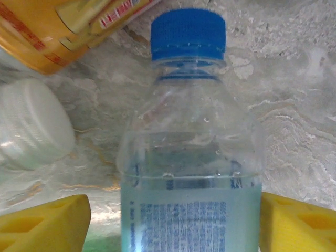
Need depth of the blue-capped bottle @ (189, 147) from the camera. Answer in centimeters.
Estimated at 7.4 cm.
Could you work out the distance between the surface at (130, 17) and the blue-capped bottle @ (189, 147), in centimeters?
Roughly 6.6 cm in a straight line.
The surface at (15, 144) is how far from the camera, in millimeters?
About 82 mm from the camera.
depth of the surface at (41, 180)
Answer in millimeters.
It's roughly 119 mm from the lens.
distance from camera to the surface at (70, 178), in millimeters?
About 120 mm from the camera.
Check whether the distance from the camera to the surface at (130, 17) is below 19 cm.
Yes
